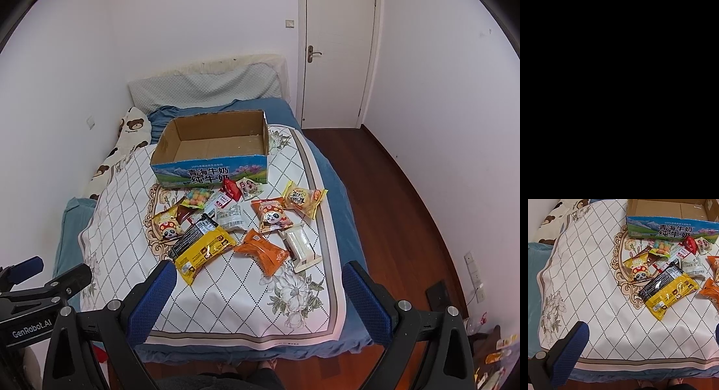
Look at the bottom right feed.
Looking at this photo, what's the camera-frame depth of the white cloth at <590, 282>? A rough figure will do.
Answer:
The camera is 0.47 m from the white cloth at <590, 282>.
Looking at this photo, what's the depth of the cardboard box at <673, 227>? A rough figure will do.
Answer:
The camera is 0.40 m from the cardboard box at <673, 227>.
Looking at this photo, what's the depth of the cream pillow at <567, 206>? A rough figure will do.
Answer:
The camera is 1.15 m from the cream pillow at <567, 206>.
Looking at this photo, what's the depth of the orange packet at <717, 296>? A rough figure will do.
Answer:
The camera is 0.37 m from the orange packet at <717, 296>.
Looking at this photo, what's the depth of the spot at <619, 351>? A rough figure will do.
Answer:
The camera is 0.39 m from the spot at <619, 351>.
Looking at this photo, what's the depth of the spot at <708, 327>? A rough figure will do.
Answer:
The camera is 0.36 m from the spot at <708, 327>.
